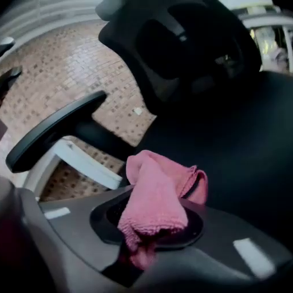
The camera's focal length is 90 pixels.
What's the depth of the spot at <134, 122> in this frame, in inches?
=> 44.0 inches
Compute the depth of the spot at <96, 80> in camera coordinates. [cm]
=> 75.0 centimeters
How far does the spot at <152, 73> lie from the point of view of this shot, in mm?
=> 235 millimeters
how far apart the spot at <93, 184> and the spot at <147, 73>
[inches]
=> 41.1 inches
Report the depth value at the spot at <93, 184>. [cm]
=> 80.9 centimeters
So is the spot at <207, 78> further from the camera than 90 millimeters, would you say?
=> yes
